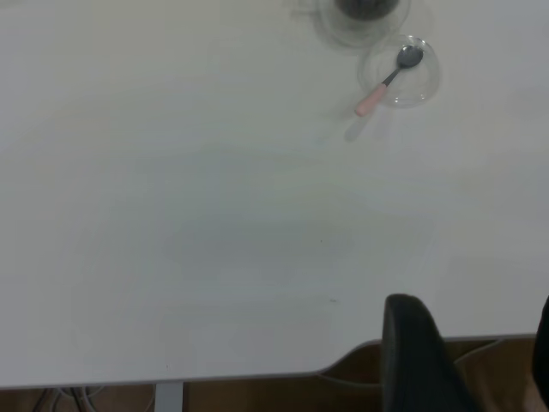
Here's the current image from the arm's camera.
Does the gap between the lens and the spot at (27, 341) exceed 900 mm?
No
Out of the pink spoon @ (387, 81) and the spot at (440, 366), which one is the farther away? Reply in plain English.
The pink spoon @ (387, 81) is further.
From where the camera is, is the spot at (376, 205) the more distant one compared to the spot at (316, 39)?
No
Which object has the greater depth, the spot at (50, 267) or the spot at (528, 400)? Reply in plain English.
The spot at (528, 400).
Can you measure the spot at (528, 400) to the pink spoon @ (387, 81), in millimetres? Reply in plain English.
Best guess: 946 mm.
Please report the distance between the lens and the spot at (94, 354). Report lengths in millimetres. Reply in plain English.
Maybe 459 mm.
